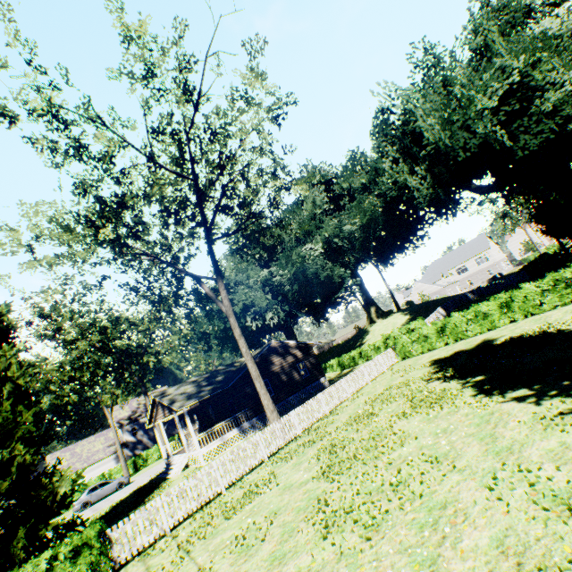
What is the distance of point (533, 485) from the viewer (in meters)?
5.12

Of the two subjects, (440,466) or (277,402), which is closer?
(440,466)

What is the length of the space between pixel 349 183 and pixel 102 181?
37505 millimetres

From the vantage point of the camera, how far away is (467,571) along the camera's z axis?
4.19 meters

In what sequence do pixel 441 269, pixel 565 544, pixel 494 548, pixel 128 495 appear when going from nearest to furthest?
pixel 565 544 < pixel 494 548 < pixel 128 495 < pixel 441 269

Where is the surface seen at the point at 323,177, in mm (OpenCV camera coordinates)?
(6188, -17691, 46594)

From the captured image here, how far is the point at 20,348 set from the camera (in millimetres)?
16844

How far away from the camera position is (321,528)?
688 centimetres

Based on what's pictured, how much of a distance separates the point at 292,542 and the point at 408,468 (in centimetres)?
345

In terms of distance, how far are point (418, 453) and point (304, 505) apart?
3.64 meters

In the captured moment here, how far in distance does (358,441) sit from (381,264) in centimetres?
4485

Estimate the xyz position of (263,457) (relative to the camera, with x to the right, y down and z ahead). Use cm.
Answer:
(-115, 865, 1445)

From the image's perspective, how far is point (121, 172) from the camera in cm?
1555

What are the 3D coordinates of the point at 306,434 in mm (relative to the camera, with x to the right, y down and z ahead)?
(1102, 8154, 15672)

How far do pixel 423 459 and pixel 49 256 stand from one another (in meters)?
21.9

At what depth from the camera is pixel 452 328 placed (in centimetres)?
2083

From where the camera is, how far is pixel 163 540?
10.7m

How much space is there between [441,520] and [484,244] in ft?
267

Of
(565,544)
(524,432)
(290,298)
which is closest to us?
(565,544)

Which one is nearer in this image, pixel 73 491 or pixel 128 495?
pixel 73 491

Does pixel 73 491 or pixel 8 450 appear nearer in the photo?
pixel 8 450

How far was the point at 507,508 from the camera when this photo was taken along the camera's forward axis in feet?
16.1

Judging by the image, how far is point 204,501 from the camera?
12.2 meters
